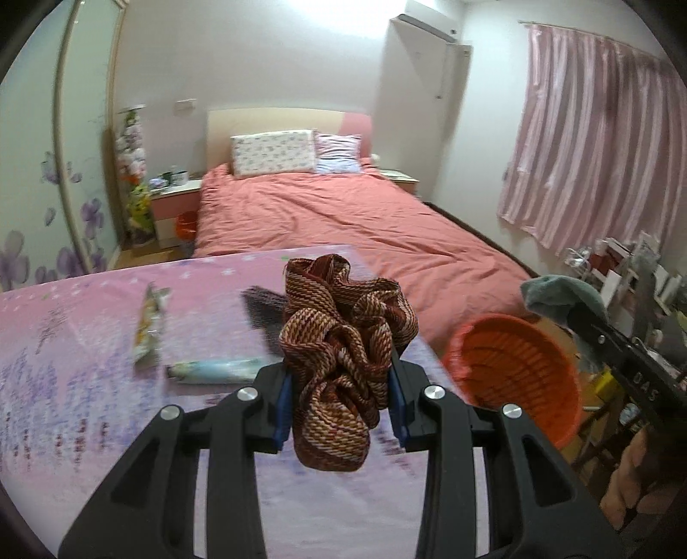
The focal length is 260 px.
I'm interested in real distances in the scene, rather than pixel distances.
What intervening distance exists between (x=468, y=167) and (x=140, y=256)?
3369 mm

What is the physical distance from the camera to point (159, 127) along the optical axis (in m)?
1.490

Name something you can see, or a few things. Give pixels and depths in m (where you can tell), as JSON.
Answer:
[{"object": "pale blue tube", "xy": [215, 372], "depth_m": 0.254}, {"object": "basket", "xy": [515, 370], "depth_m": 0.440}, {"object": "snack wrapper", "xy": [148, 327], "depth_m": 0.276}, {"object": "black comb", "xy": [266, 305], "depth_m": 0.374}, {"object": "pink table", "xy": [86, 387]}, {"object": "crumpled red-brown woven cloth", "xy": [344, 344], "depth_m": 0.098}]

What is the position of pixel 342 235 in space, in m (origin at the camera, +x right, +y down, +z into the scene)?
(0.004, -0.205, 1.191)

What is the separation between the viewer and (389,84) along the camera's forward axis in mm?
2081

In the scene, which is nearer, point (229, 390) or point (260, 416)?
point (260, 416)

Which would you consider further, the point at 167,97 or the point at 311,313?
the point at 167,97

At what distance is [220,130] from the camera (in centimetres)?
169.5

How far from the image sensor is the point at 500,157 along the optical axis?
7.112ft

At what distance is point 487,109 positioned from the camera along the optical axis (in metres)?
2.103

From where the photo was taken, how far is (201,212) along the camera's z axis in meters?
1.342

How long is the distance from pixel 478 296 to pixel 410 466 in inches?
32.45

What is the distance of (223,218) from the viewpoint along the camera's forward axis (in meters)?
1.211

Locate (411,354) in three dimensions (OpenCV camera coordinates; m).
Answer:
(0.092, 0.097, 0.333)

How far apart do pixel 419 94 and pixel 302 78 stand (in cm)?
130.9

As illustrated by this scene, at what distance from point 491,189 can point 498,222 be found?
14.52 inches

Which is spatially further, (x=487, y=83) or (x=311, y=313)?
(x=487, y=83)

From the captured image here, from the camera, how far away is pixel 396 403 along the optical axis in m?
0.078
